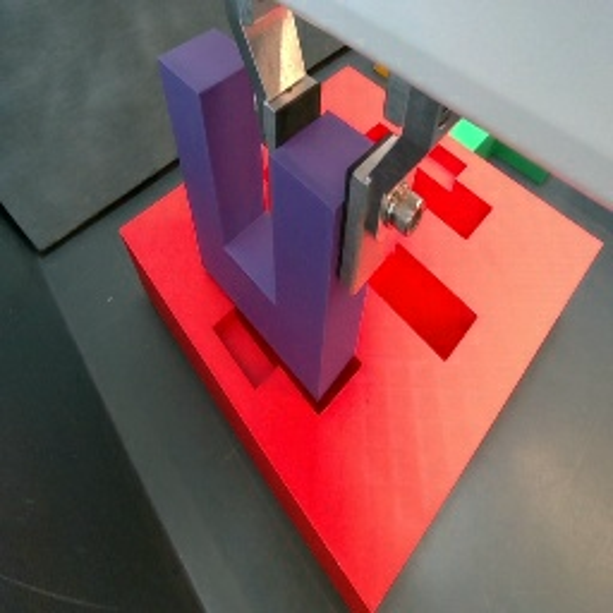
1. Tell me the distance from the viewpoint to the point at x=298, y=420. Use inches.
Close to 7.6 inches.
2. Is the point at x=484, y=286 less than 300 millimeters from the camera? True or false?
true
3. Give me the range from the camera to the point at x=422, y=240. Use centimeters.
I'd say 24.6 centimeters.
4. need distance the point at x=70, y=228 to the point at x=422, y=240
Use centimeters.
Around 29.2 centimeters.
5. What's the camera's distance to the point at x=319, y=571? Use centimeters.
About 20.8 centimeters from the camera.
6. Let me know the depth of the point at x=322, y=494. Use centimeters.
It's about 17.6 centimeters away.
